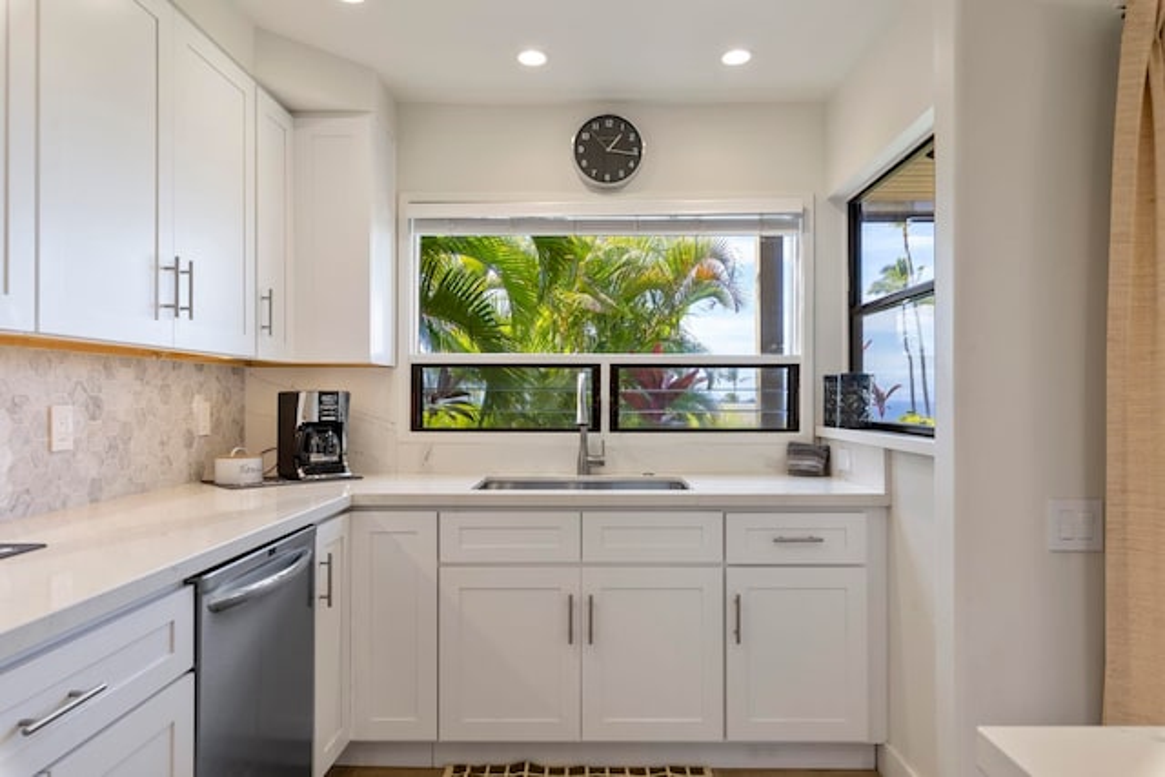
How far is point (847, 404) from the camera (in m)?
2.56
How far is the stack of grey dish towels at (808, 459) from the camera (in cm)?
272.1
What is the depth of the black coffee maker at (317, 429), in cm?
253.5
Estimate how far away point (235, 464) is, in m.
2.33
